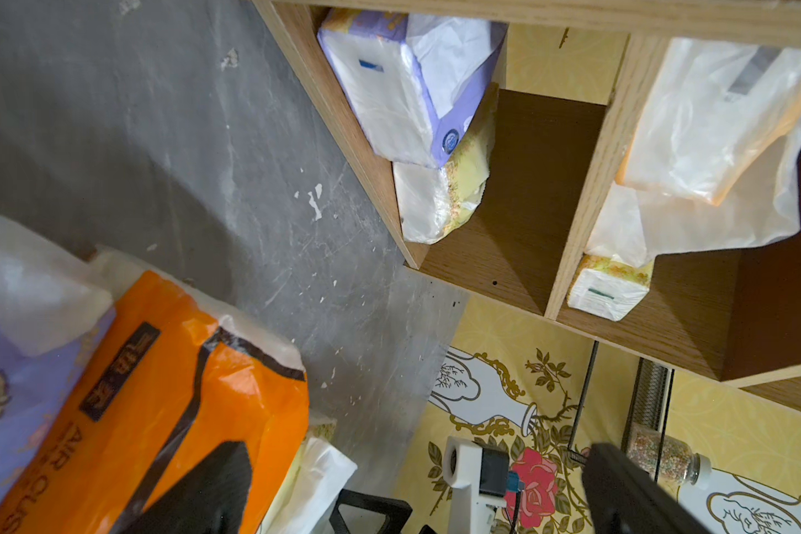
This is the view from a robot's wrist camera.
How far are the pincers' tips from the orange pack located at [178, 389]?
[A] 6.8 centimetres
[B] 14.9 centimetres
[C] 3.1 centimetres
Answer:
A
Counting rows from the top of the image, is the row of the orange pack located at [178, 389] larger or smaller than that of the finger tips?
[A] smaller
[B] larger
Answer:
A
